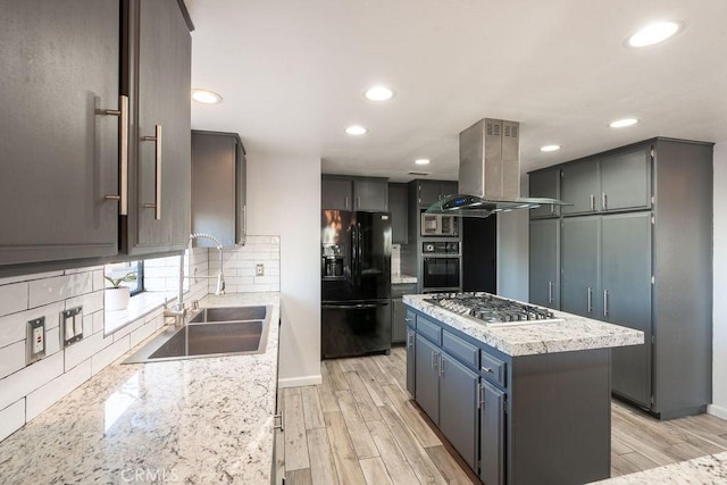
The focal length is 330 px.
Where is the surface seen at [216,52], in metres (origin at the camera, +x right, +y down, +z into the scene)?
(-0.64, -0.83, 1.43)

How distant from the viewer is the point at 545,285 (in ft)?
12.0

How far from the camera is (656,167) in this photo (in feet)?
8.69

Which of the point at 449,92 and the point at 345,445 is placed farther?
the point at 345,445

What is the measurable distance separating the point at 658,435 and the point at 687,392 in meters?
0.57

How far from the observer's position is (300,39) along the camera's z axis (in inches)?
52.7

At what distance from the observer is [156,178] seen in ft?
2.84

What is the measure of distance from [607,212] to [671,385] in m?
1.49

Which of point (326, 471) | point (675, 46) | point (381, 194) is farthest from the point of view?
point (381, 194)

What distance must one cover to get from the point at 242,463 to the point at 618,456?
261 cm

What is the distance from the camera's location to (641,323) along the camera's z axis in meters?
2.74

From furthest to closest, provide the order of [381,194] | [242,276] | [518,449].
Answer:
[381,194]
[242,276]
[518,449]

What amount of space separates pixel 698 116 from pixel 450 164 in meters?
1.92

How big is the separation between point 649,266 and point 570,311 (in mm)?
867

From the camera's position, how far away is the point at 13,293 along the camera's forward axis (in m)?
0.85

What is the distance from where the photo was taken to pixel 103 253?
2.19 feet

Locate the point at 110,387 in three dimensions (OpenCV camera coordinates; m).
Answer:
(-0.86, 0.50, 1.12)

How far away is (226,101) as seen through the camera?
6.41 feet

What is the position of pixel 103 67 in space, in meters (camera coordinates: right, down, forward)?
(-0.53, -0.35, 0.67)

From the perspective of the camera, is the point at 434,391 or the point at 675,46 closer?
the point at 675,46

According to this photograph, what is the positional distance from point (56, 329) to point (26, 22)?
908 mm

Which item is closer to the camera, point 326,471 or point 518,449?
point 518,449

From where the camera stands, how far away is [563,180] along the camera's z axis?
3.46 metres
